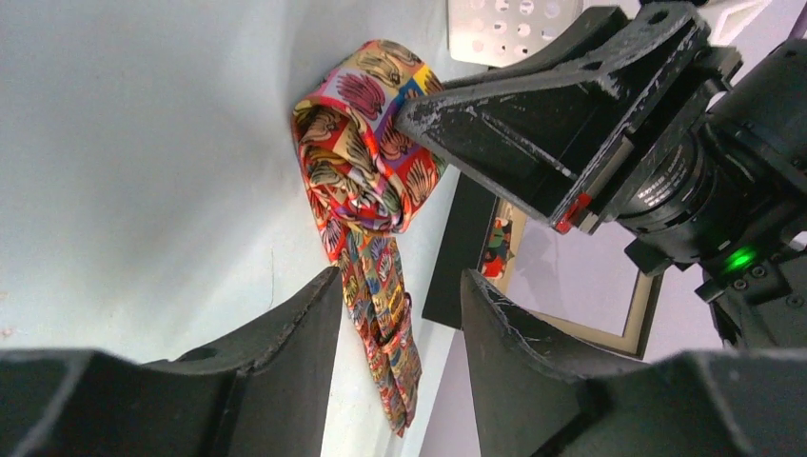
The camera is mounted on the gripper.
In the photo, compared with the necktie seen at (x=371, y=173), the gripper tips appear lower.
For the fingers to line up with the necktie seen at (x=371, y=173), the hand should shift 1.0 cm to the left.
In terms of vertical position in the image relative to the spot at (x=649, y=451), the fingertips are further up.
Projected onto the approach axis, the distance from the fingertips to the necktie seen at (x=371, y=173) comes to 3.1 cm.
